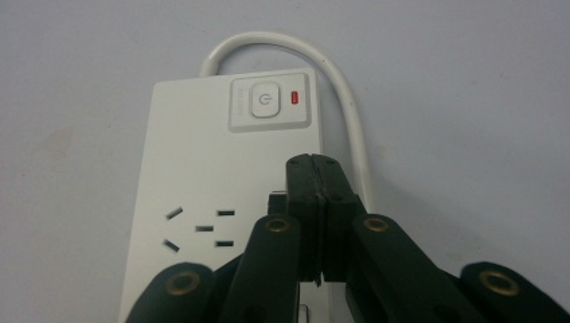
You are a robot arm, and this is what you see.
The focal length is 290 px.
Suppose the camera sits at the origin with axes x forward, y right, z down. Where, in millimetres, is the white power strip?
[136, -23, -18]

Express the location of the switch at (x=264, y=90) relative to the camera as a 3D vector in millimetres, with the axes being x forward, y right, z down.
[139, -10, -33]

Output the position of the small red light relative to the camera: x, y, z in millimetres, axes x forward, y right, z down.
[136, 4, -31]

